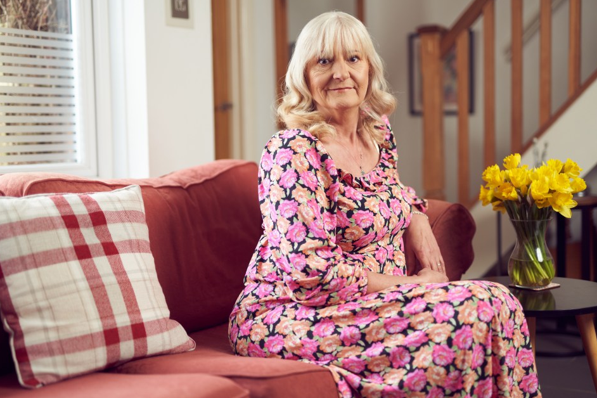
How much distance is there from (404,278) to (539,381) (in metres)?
1.20

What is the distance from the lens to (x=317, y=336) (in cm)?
167

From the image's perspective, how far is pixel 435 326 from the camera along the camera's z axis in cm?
156

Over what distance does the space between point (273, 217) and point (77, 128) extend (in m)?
1.26

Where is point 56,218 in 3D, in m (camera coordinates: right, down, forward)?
(-0.58, 0.05, 1.64)

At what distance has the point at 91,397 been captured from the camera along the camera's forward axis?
53.3 inches

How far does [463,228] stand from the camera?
2316 mm

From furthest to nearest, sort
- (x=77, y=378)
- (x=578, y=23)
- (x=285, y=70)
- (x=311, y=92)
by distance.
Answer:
(x=285, y=70) > (x=578, y=23) > (x=311, y=92) > (x=77, y=378)

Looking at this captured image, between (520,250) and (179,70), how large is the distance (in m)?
1.51

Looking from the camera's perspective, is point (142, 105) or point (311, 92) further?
point (142, 105)

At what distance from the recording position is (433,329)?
156 centimetres

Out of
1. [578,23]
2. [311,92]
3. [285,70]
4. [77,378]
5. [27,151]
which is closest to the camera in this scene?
[77,378]

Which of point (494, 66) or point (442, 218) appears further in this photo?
point (494, 66)

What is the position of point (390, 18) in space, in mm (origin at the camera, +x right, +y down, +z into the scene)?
(667, -1303, 4898)

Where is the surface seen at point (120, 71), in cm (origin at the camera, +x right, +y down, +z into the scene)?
(-71, -51, 270)

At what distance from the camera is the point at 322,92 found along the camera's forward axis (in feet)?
6.57

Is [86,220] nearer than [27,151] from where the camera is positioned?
Yes

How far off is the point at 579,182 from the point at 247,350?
3.61 feet

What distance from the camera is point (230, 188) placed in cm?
230

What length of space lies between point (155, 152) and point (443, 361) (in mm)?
1565

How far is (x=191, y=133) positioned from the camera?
2.83m

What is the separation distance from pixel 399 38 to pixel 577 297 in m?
3.29

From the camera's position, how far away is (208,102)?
114 inches
